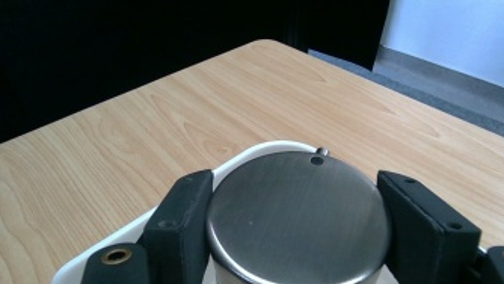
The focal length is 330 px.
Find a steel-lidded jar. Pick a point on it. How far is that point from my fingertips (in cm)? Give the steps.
Where the fingertips would meet: pixel (290, 201), depth ~ 11.2 cm
Steel-lidded jar: pixel (298, 227), depth ~ 7.4 cm
Forward = object depth - fingertip depth = 7.4 - 11.2 = -3.8 cm
Right of the fingertips ~ -0.1 cm
Down from the fingertips ~ 0.3 cm
Distance = sqrt(forward**2 + right**2 + down**2) = sqrt((-3.8)**2 + (-0.1)**2 + 0.3**2) = 3.8 cm
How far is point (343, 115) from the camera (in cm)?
33.6
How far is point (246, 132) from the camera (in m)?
0.322
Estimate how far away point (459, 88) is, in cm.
154.9
